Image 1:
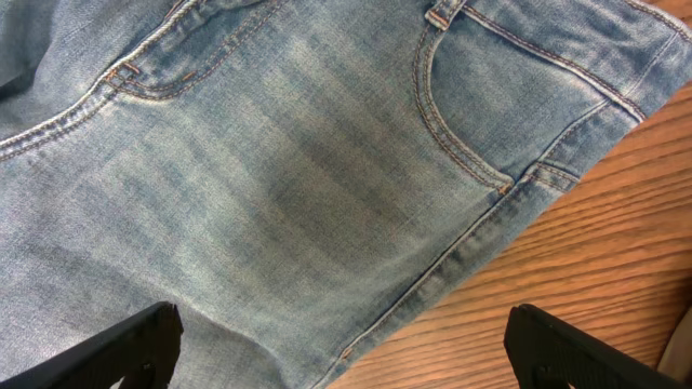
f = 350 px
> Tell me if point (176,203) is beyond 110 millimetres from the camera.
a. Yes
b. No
a
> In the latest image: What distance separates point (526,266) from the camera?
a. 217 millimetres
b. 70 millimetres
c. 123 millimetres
a
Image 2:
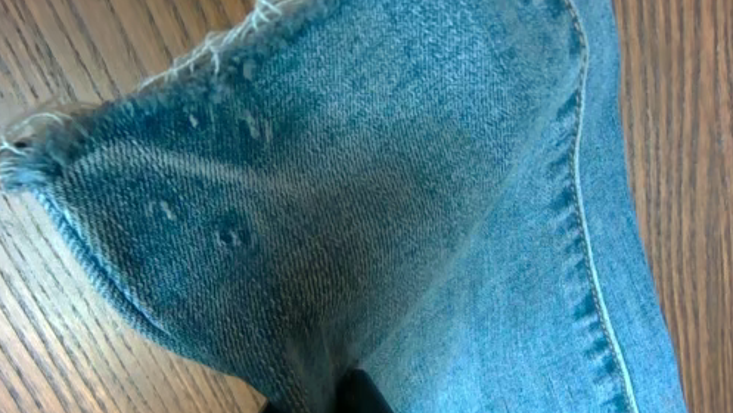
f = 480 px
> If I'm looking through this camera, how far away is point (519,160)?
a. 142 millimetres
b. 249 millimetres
a
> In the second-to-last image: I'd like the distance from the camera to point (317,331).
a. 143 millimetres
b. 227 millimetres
b
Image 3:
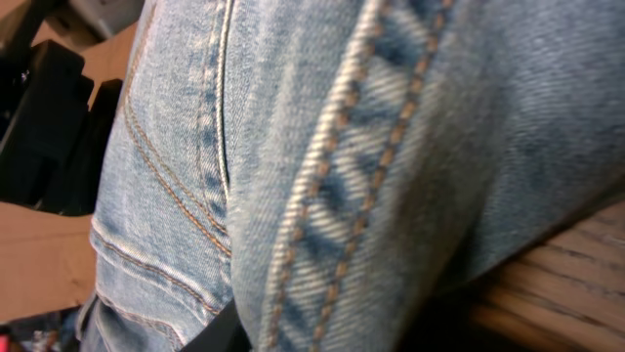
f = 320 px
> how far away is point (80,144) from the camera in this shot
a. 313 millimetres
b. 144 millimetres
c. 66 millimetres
b
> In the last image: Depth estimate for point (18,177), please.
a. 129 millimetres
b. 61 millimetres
a
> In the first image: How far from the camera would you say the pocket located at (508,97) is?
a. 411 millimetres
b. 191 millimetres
b
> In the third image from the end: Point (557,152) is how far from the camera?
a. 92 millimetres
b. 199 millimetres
b
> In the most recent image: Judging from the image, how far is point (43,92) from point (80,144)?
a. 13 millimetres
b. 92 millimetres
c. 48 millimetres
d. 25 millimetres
d
